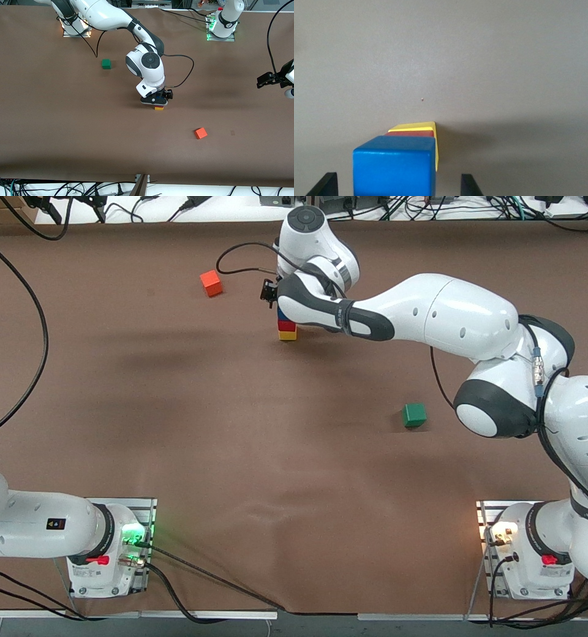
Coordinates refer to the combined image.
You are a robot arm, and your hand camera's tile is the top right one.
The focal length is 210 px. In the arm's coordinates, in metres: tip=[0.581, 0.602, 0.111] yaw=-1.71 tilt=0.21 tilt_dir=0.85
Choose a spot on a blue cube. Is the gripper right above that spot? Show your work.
Blue cube: at (394, 180)
Spot straight below the gripper: (401, 179)
Offset right in the picture ≈ 0.006 m (as if seen from straight overhead; perspective puts the point's pixel left of the landing spot)
Offset up in the picture ≈ 0.015 m
Picture right, in the arm's axes = (cos(yaw), sin(yaw)) = (cos(-1.71), sin(-1.71)) = (-0.139, -0.990)
Picture up, in the arm's axes = (-sin(yaw), cos(yaw)) = (0.990, -0.139)
Move = offset right · picture right + offset up · picture up = 0.006 · (-0.139, -0.990) + 0.015 · (0.990, -0.139) = (0.014, -0.008) m
New position = tip + move = (0.581, 0.602) + (0.014, -0.008) = (0.595, 0.594) m
Length of the move = √(0.014² + (-0.008)²) = 0.016 m
Lined up (within 0.02 m)? 0.016 < 0.02, so yes
